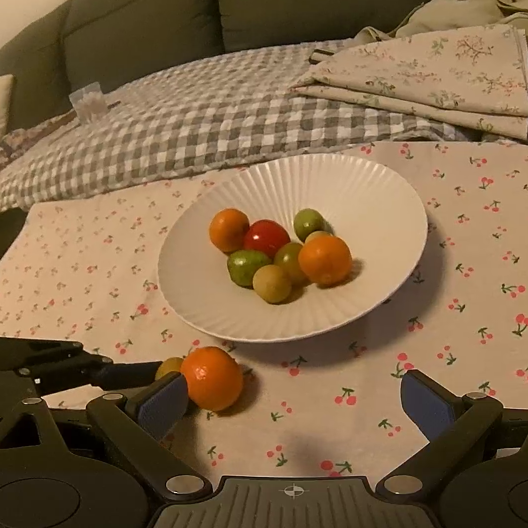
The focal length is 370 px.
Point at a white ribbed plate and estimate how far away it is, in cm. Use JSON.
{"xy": [359, 190], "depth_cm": 31.5}
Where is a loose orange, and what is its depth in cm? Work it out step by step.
Location: (213, 377)
Edge pixels: (202, 347), (224, 409)
Size in pixels = √((224 - 202)² + (409 - 347)²) = 66 px
True size ≈ 4.1 cm
Depth = focal length × true size / size in pixels = 370 × 4.1 / 66 = 23.0 cm
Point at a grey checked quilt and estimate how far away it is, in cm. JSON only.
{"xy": [220, 131], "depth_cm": 44.7}
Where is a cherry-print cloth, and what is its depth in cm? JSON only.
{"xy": [518, 290], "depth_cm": 23.1}
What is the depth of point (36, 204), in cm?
53.5
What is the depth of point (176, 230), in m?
0.316
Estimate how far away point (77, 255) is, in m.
0.415
